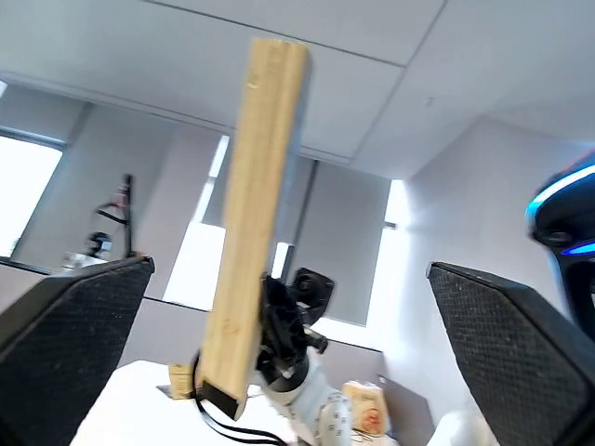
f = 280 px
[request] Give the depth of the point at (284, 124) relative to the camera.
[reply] 9.5 inches.
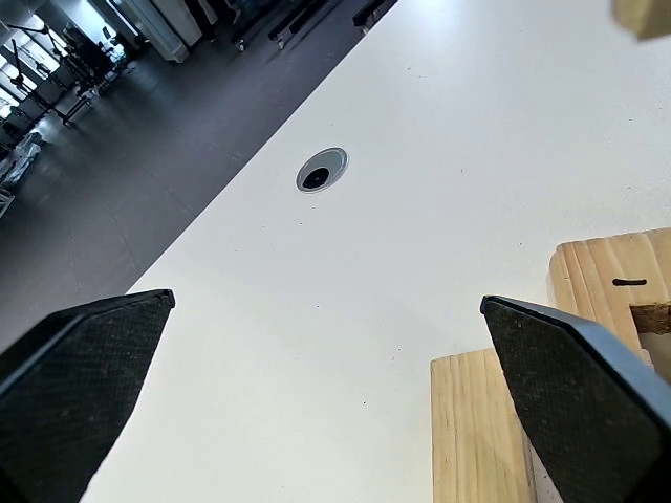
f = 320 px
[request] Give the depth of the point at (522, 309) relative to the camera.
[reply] 3.0 inches.
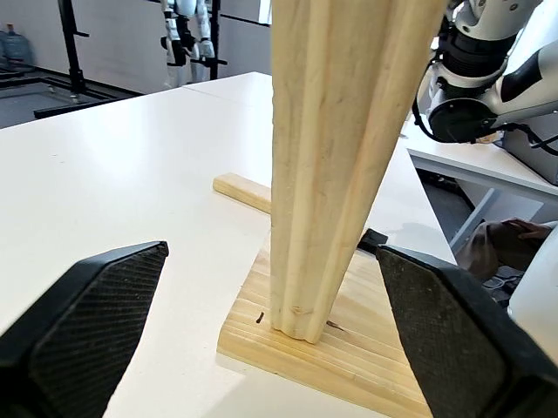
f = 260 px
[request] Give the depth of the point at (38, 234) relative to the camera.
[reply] 10.1 inches.
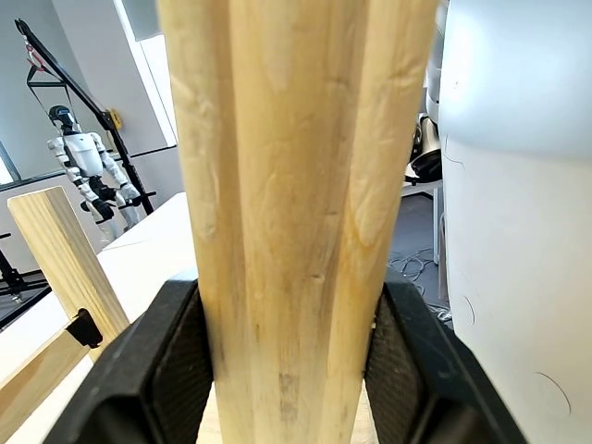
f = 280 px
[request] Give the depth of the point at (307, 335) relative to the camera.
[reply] 2.8 inches.
